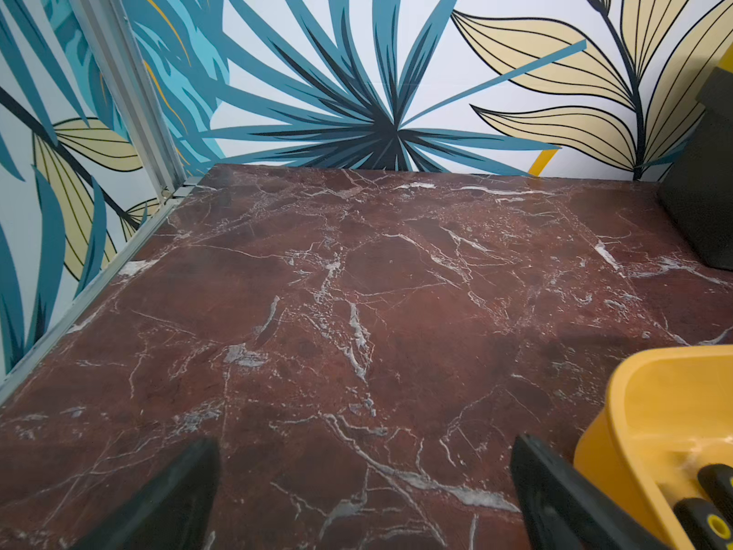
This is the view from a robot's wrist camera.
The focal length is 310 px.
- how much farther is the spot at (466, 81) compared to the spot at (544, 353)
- About 13.9 centimeters
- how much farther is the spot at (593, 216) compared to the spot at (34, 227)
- About 8.2 centimeters
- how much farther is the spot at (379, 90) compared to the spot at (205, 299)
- About 11.7 centimeters
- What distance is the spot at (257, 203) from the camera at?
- About 36.6 centimeters
